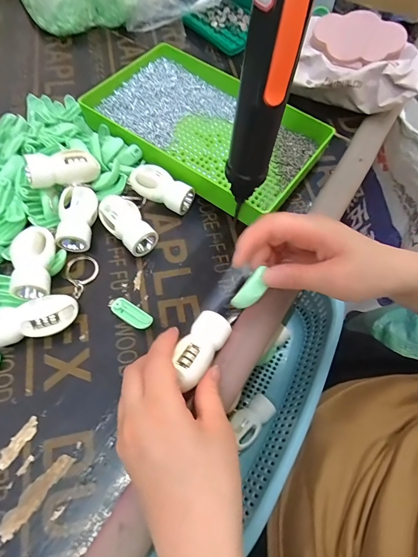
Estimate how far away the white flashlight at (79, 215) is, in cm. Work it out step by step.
Endpoints: (80, 185), (73, 252)
Actual size ≈ 6.5 cm
Apparent size = √((80 - 73)² + (252 - 185)²) = 67 px
Focal length ≈ 330 px
Depth = focal length · actual size / apparent size = 330 · 6.5 / 67 = 32.0 cm
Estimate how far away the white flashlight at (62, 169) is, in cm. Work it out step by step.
Endpoints: (26, 172), (100, 164)
Actual size ≈ 7.1 cm
Apparent size = √((100 - 26)² + (172 - 164)²) = 74 px
Depth = focal length · actual size / apparent size = 330 · 7.1 / 74 = 31.7 cm
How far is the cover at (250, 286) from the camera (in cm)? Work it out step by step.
Endpoints: (265, 267), (235, 308)
Actual size ≈ 4.0 cm
Apparent size = √((265 - 235)² + (308 - 267)²) = 51 px
Depth = focal length · actual size / apparent size = 330 · 4.0 / 51 = 25.9 cm
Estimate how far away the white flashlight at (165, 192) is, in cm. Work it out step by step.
Endpoints: (131, 172), (192, 202)
Actual size ≈ 7.0 cm
Apparent size = √((192 - 131)² + (202 - 172)²) = 68 px
Depth = focal length · actual size / apparent size = 330 · 7.0 / 68 = 34.0 cm
